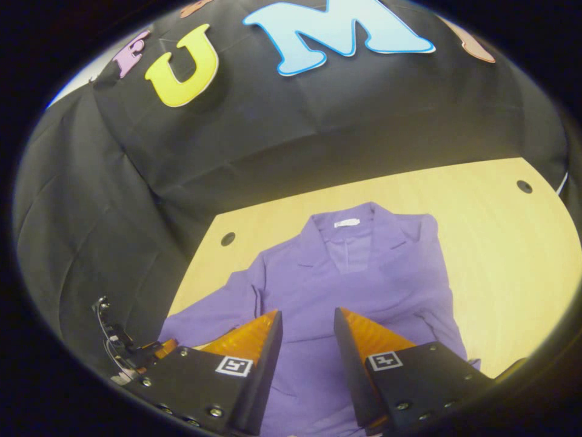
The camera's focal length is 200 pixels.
Could you check if the purple garment @ (362, 273) is closer to the camera than 6 inches? Yes or no?
=> no
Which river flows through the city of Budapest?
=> The Danube flows through Budapest.
Estimate depth: point (242, 172).
=> 23.5 inches
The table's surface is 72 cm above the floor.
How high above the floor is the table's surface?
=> 72 cm
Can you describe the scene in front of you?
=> A purple collared garment is laid out on a light wooden table, with my two gripper fingers reaching over it from the bottom of the view. Behind the table hangs a black cloth backdrop decorated with large colourful letters.
Depth estimate for point (290, 161), please.
=> 21.0 inches
Looking at this photo, what's the depth of the white label @ (346, 223)?
=> 16.3 inches
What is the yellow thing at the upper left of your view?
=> A letter U
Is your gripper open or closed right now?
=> Open
